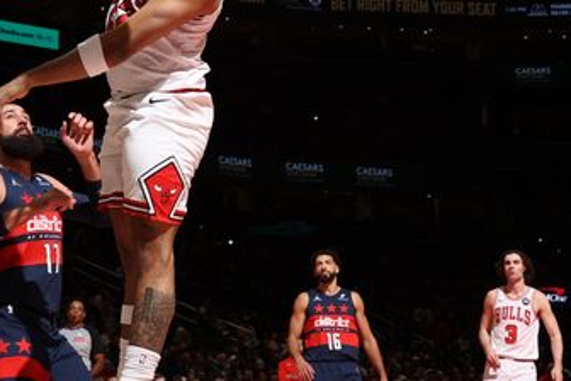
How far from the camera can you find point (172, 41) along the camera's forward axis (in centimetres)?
564

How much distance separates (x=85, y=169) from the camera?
6043 mm

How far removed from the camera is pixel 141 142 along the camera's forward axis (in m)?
5.57

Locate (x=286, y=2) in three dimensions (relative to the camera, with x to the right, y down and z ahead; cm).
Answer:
(3, -526, 3840)

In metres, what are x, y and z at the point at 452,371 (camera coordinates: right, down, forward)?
(3.61, 3.93, 30.83)

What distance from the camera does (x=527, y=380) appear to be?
13.4 metres

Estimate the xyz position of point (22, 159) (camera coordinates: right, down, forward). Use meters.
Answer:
(-1.29, -0.15, 6.67)

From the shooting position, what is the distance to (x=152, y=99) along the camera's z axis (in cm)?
566

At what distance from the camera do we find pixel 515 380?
43.8 feet

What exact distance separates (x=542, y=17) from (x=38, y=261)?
35.2 metres

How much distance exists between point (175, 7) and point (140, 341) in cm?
134

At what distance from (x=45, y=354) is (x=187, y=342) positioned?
71.7 ft

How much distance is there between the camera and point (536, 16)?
4024 cm

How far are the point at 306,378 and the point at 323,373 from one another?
1.51ft

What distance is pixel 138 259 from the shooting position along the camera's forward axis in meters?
5.64

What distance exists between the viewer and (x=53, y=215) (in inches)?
262

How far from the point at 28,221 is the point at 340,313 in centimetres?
680
